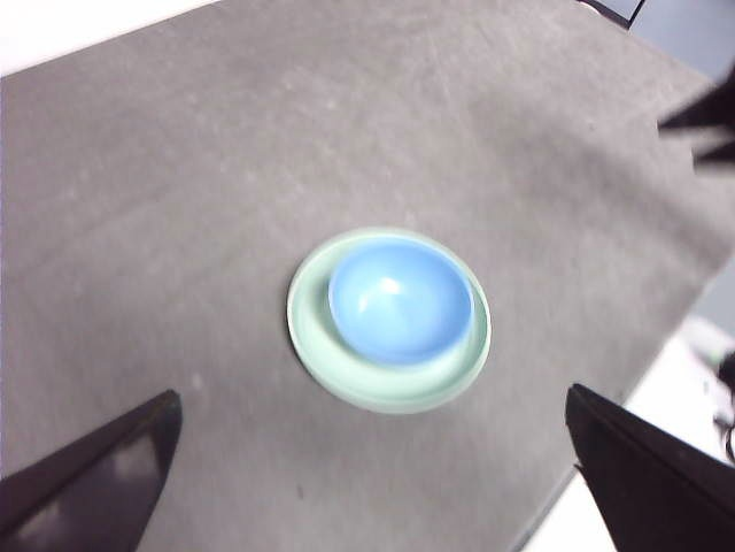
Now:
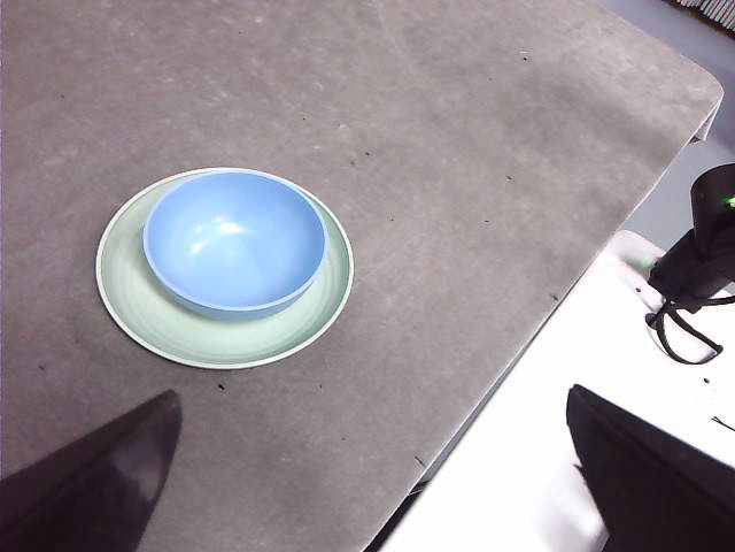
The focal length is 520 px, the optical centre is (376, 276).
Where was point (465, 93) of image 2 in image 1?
[530, 171]
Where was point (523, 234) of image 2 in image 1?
[587, 327]
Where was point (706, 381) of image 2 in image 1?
out of view
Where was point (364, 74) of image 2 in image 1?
[430, 157]
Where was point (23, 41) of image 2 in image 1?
[122, 145]
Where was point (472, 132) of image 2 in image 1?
[536, 215]
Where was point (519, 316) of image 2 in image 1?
hidden
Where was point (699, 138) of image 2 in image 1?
out of view
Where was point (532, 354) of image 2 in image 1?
hidden
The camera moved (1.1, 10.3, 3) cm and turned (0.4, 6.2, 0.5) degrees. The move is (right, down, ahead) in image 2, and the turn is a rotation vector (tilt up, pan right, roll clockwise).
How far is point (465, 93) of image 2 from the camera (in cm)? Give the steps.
Same point in image 1: (530, 171)
Lens distortion: small
Corrected for the turn = (530, 171) rotated by (-0.4, -6.2, -0.5) degrees = (469, 176)
Disparity in y = 176 − 93 = 83 px
Pixels from centre = 176 − 276 = -100 px
Depth = (focal length × move down − pixels from centre × move ahead) / disparity = (520 × 10.3 − (-100) × 3) / 83 = (5356 − (-300)) / 83 = 5656 / 83 = 68.1 cm
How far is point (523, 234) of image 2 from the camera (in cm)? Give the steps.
Same point in image 1: (587, 327)
Lens distortion: small
Corrected for the turn = (587, 327) rotated by (-0.4, -6.2, -0.5) degrees = (525, 327)
Disparity in y = 327 − 234 = 93 px
Pixels from centre = 327 − 276 = 51 px
Depth = (focal length × move down − pixels from centre × move ahead) / disparity = (520 × 10.3 − 51 × 3) / 93 = (5356 − 153) / 93 = 5203 / 93 = 55.9 cm
